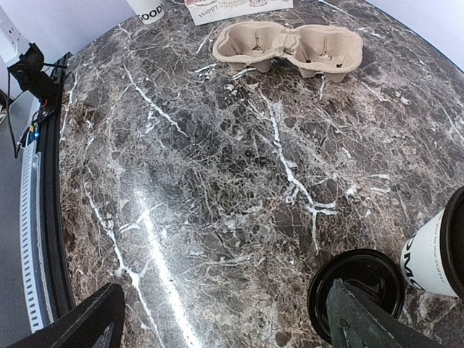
Advance the TCP 450mm along its approach direction: would it remain short of the brown cup carrier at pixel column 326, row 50?

No.

In the wrist camera's image, what's the vertical gap between the brown cup carrier and the gripper's pointing direction? (in millimetres) Leave out the unit. Use signs: + is up.

118

Along the approach direction, how far must the gripper still advance to reach the black lid at pixel column 367, row 270? (in millimetres) Leave out the unit.

70

